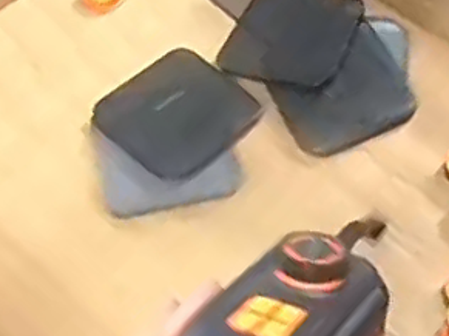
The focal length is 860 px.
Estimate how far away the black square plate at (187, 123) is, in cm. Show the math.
Edges: (219, 69), (131, 157)
Physical span ≈ 6.9 cm
Span in pixels = √((219 − 131)² + (157 − 69)²) = 124 px
Distance from the camera = focal length × physical span ÷ span in pixels = 860 × 6.9 ÷ 124 = 47.9 cm
